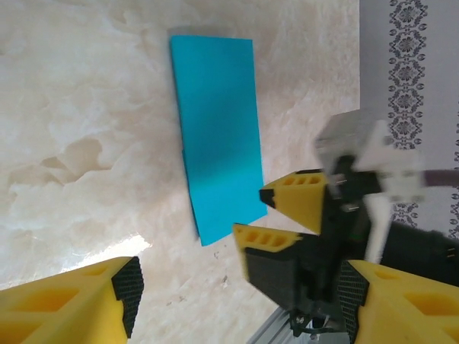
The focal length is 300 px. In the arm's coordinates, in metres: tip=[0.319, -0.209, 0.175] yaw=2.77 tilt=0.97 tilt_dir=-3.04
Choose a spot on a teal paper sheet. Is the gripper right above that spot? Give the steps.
Teal paper sheet: at (214, 68)
Spot straight below the gripper: (45, 204)
Offset right in the picture ~ 0.153 m
Offset up in the picture ~ 0.117 m
Picture right, in the arm's axes = (cos(yaw), sin(yaw)) = (cos(2.77), sin(2.77)) = (-0.932, 0.363)
Picture up, in the arm's axes = (-sin(yaw), cos(yaw)) = (-0.363, -0.932)
Move = offset right * picture right + offset up * picture up = 0.153 * (-0.932, 0.363) + 0.117 * (-0.363, -0.932) = (-0.185, -0.054) m
New position = tip + move = (0.319, -0.209) + (-0.185, -0.054) = (0.134, -0.263) m
Length of the move = sqrt((-0.185)**2 + (-0.054)**2) = 0.193 m
Lined up (within 0.02 m)? 0.193 >= 0.02, so no
